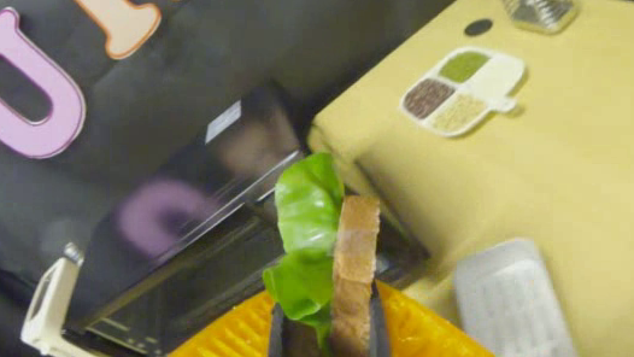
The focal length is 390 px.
1. Answer this for the image: the point at x=24, y=30 closer to the camera than the green lettuce leaf at x=306, y=226?
no
2. Is the point at x=76, y=103 further away from the camera than the white ribbed tray at x=514, y=304?
yes
3. For my depth test, please say which of the point at x=157, y=319 and the white handle at x=46, y=314 is the farther object.
That would be the white handle at x=46, y=314.
